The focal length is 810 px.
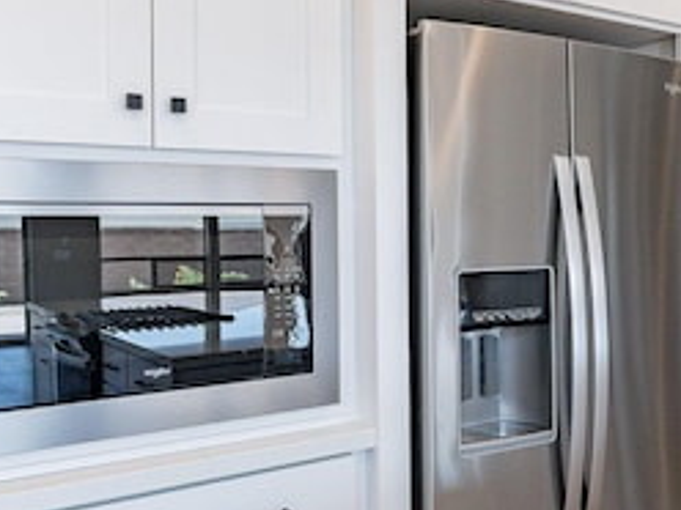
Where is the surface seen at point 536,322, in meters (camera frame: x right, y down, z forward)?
(0.47, 0.16, 1.93)

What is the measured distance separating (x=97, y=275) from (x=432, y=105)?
775 millimetres

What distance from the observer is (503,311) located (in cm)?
190

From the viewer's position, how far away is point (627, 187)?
6.61 feet

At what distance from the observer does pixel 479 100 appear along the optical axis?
178 cm

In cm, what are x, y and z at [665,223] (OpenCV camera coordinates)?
(85, -8, 210)

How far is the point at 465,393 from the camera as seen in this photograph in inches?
76.1

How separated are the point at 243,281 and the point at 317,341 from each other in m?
0.22

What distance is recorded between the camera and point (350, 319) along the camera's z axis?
181cm

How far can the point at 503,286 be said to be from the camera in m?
1.90

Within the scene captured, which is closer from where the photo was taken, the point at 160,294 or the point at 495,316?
the point at 160,294

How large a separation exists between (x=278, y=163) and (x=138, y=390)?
0.55 m

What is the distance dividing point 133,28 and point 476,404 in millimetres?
1140

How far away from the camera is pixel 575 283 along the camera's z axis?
74.4 inches

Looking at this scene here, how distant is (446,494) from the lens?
177 centimetres

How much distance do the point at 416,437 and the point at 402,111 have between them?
720 millimetres

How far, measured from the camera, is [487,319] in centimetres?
188

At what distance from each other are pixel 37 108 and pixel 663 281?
1563 mm

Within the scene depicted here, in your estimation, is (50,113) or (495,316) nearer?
(50,113)

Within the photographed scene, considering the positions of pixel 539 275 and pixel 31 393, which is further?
pixel 539 275

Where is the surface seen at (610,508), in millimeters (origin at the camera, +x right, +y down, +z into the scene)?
(675, 631, 2018)
